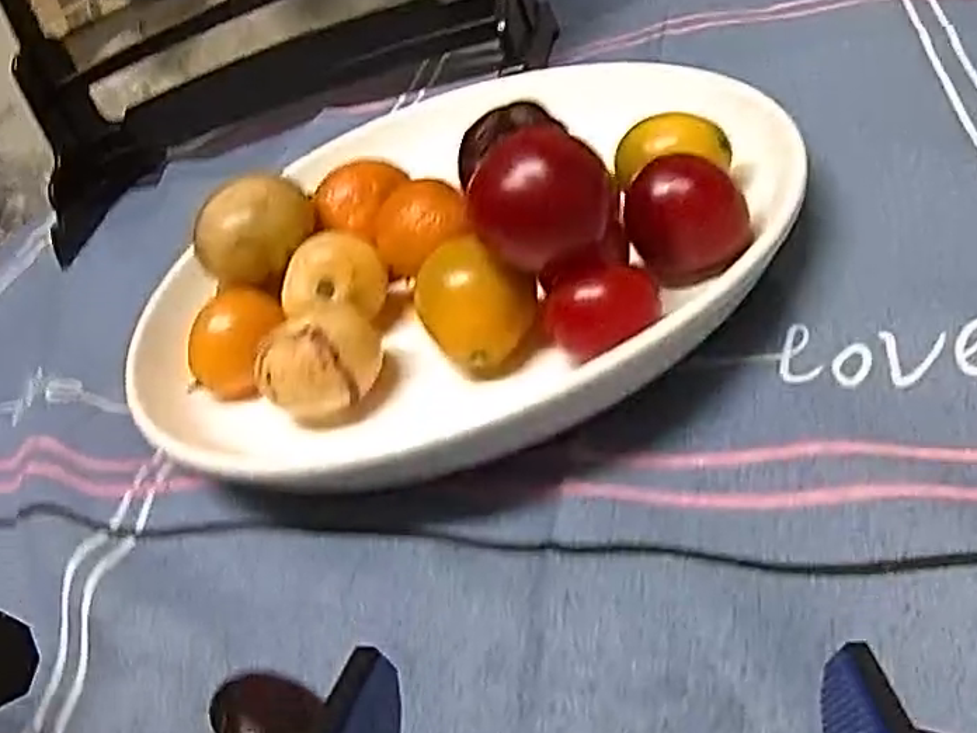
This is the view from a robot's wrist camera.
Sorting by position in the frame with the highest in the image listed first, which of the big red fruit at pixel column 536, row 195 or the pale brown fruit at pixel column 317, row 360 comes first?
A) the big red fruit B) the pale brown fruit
A
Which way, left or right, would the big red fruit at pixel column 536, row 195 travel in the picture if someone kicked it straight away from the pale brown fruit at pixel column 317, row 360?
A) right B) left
A
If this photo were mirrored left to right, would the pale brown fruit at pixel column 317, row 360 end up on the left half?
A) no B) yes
A
